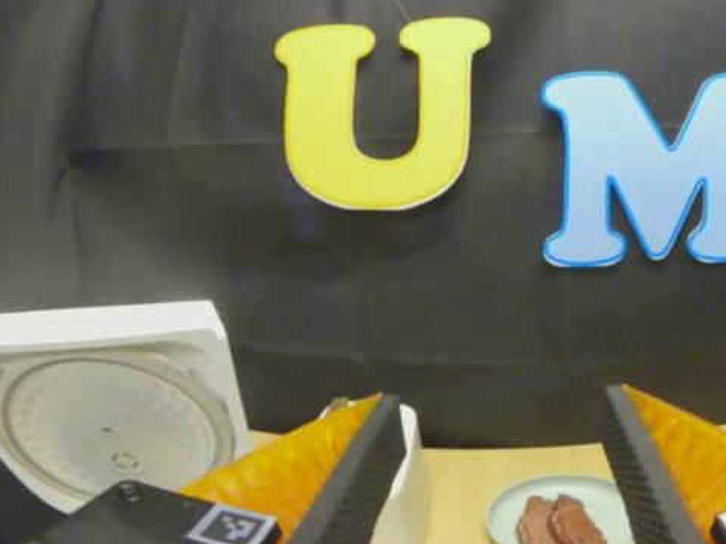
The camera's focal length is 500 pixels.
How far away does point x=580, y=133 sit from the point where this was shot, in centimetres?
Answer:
61.7 cm
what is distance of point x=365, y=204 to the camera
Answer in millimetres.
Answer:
757 mm
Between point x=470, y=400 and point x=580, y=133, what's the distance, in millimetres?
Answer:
529 mm
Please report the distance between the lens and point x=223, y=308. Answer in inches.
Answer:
34.8 in
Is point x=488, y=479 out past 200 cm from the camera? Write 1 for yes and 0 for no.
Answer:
0
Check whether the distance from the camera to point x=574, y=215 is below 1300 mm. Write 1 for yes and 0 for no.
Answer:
1
